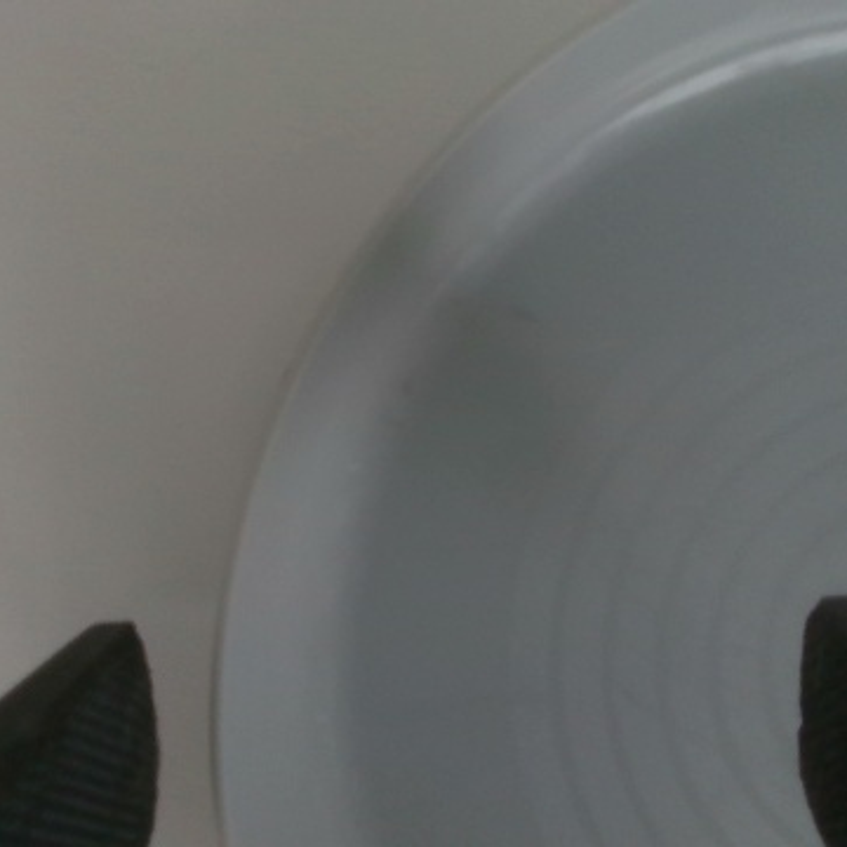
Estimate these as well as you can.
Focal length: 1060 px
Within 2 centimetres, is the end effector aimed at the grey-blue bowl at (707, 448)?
No
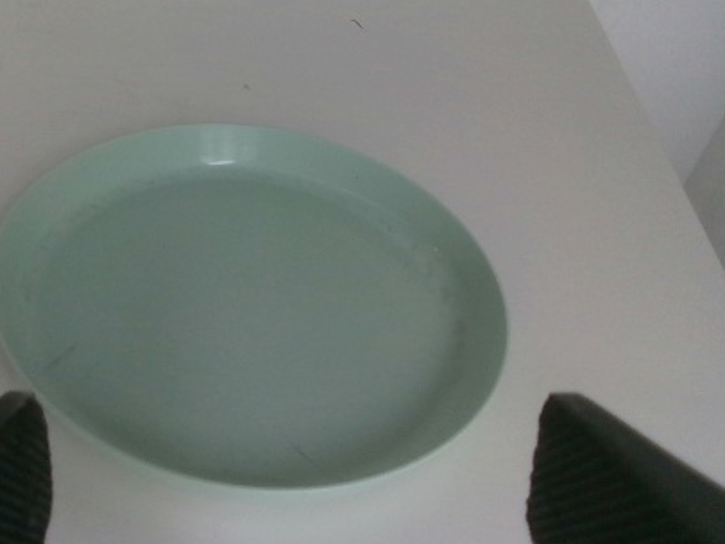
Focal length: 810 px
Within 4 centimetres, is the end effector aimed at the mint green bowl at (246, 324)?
No
